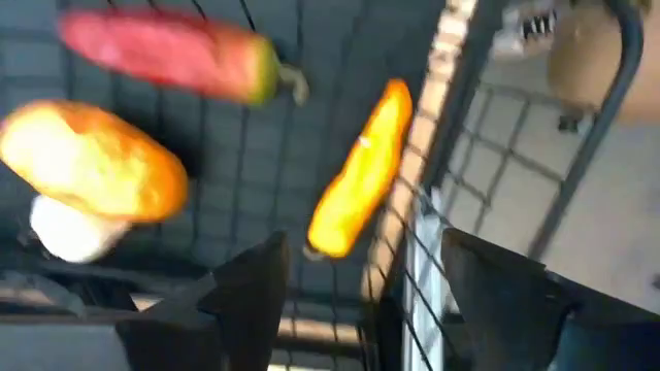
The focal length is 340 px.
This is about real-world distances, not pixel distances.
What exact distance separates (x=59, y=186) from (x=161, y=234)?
89 millimetres

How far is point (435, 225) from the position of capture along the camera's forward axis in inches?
10.30

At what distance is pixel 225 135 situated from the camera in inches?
9.18

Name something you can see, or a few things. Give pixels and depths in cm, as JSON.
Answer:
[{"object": "white garlic", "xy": [63, 229], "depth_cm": 20.8}, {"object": "orange carrot", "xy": [360, 169], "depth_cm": 23.1}, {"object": "red pepper", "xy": [165, 54], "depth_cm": 18.9}]

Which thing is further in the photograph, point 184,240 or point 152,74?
point 184,240

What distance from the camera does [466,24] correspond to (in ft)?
0.705

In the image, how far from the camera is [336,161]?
24.7cm

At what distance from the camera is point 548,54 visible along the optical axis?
22.7cm

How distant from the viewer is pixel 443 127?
0.793ft

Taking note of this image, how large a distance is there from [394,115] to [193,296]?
0.184 meters

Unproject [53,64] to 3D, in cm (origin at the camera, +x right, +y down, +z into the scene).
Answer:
(-17.7, -7.9, 20.8)

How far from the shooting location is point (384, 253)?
0.889ft

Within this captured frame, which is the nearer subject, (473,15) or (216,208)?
(473,15)

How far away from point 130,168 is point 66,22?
9.3 centimetres

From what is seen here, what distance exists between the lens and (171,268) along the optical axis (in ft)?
0.894

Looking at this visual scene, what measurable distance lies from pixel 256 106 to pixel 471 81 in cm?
14.9

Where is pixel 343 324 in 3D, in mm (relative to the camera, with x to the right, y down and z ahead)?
(9, 116, 286)

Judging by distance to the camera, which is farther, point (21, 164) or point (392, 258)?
point (392, 258)
